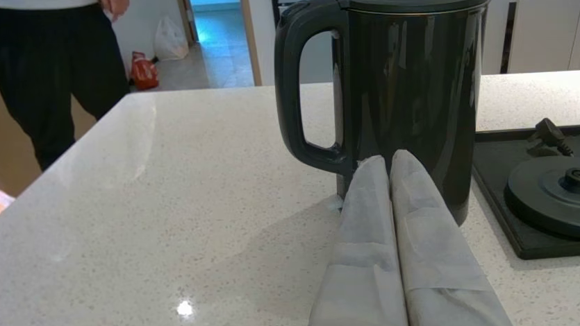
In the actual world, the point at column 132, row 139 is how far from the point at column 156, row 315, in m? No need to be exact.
0.38 m
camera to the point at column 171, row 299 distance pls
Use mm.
414 mm
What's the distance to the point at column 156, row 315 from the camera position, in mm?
401 mm
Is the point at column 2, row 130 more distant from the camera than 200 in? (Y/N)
N
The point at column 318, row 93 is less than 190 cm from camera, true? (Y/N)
Y
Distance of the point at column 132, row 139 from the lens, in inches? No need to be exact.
28 in
